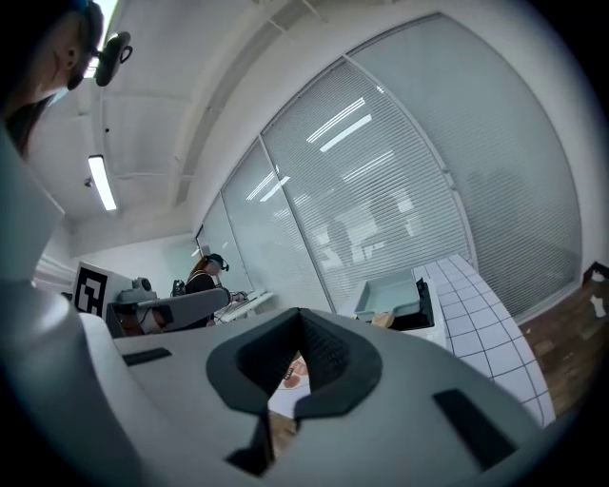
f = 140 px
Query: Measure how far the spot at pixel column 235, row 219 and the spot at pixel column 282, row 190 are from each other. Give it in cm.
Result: It comes to 91.7 centimeters.
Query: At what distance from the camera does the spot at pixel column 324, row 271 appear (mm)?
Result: I'd estimate 1176 millimeters.
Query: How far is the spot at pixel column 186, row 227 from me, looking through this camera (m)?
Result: Somewhere near 3.206 meters.
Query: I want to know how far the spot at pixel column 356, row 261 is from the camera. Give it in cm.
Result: Close to 99.2 centimeters.
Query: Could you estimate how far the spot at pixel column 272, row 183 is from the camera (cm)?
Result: It's 131.4 centimeters away.
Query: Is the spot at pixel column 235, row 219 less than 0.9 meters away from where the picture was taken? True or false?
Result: false
